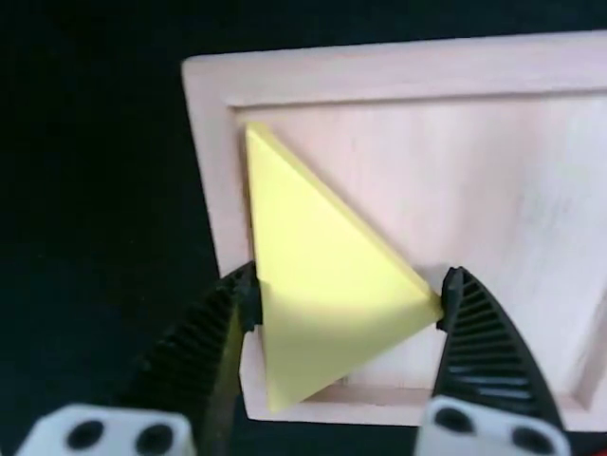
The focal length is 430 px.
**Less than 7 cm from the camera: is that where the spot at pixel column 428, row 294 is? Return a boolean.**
false

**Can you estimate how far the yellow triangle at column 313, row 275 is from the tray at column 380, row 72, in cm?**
about 5.6 cm

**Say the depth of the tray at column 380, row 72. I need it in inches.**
about 4.0 in

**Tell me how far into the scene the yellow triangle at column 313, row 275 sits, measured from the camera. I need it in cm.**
about 12.3 cm

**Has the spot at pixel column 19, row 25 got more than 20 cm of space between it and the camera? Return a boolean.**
false

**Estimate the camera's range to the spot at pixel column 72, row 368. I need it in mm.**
about 165 mm

